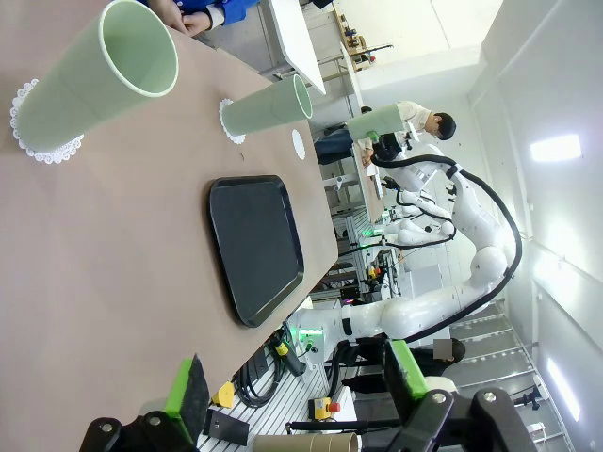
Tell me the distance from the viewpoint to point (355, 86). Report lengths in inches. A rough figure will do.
149 in
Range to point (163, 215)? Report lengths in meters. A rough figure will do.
0.43 m
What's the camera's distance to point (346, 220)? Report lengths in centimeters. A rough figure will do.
259 cm
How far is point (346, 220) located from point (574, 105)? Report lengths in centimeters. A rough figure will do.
205 cm
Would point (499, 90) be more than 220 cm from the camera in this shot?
yes
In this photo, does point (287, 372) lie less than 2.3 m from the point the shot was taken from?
yes
